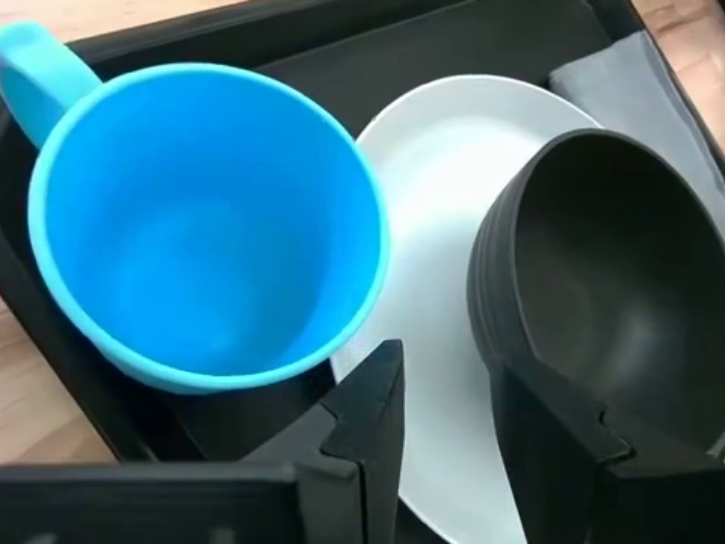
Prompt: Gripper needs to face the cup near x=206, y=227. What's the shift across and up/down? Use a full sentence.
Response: Lining up the fingers on the cup near x=206, y=227 means moving them 3.5 in left and 0.3 in up.

